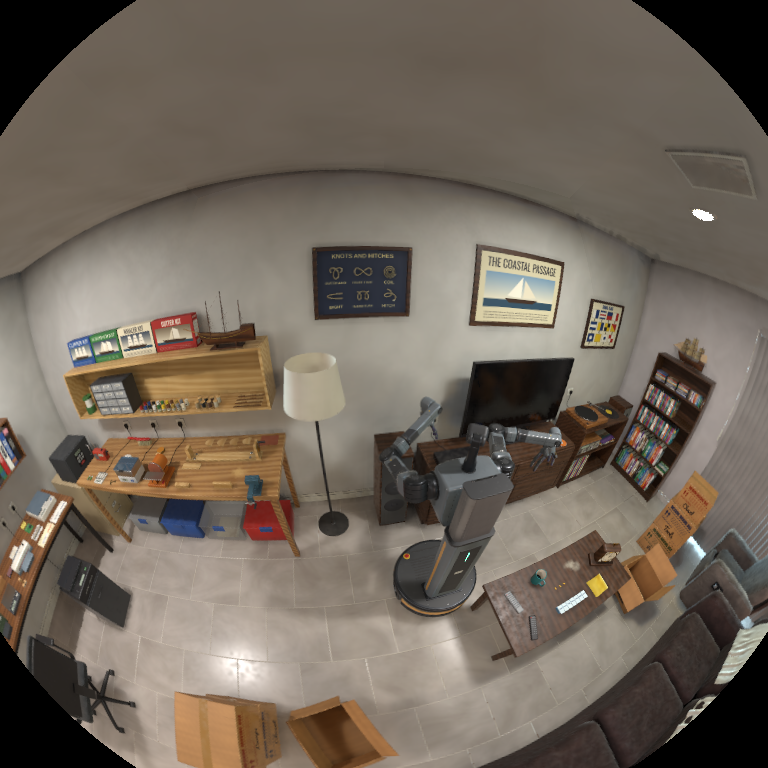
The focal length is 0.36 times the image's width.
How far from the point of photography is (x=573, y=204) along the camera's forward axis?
1305mm

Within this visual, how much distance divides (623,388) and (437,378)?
2925 mm

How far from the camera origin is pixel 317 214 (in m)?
1.393

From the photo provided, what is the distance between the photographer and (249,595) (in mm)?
1487

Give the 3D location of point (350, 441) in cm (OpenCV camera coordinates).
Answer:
(-27.3, 46.8, 219.8)

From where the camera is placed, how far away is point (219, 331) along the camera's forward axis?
1.578 meters

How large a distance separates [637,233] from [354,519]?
354.4 centimetres

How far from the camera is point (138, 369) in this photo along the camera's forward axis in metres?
1.507

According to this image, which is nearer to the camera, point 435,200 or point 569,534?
point 435,200

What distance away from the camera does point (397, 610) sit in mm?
1512

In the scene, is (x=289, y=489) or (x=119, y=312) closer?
(x=119, y=312)

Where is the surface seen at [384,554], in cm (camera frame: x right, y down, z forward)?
(0.4, 139.7, 195.9)

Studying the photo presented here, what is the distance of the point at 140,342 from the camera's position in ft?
4.441

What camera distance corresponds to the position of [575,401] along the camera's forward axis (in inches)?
103.82

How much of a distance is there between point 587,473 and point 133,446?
4.798m

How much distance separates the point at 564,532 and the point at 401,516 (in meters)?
1.625

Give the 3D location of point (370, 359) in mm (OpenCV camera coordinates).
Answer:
(-94, -170, 1904)

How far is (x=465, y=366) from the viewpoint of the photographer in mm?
2093

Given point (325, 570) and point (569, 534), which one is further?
point (569, 534)

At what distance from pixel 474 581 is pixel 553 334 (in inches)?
83.80

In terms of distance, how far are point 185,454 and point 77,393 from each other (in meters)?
1.223
